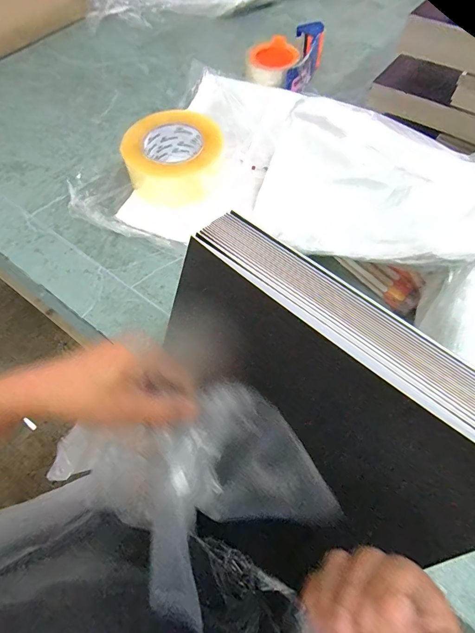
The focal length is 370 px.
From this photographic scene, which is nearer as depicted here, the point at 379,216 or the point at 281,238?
the point at 379,216

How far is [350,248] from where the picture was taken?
15.54 inches

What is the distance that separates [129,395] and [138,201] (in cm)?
34.0

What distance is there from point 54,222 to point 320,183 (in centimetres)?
34.6

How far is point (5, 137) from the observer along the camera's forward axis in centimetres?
57.8

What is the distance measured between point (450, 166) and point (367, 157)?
0.259 feet

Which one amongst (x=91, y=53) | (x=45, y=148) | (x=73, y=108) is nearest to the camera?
(x=45, y=148)

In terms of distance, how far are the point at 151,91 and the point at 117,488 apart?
0.615 meters

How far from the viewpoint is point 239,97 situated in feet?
1.975

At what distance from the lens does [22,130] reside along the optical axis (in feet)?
1.920

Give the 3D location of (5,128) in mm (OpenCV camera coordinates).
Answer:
(-367, -298, 590)

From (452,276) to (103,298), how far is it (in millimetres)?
367

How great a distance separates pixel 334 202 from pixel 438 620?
1.141 feet

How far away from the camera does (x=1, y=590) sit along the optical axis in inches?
8.10

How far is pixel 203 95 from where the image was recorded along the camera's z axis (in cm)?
59.4

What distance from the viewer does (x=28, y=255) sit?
1.555 feet

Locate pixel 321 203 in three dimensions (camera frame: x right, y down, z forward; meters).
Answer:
(0.093, -0.125, 0.411)

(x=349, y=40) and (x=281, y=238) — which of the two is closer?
(x=281, y=238)

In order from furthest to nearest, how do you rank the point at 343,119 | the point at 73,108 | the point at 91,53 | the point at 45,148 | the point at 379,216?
the point at 91,53 > the point at 73,108 > the point at 45,148 > the point at 343,119 > the point at 379,216

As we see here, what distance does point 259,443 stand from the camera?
0.264m

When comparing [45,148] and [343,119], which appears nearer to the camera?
[343,119]

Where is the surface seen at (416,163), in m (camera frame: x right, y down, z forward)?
(0.178, -0.152, 0.369)

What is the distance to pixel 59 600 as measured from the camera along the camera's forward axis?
22.4 cm
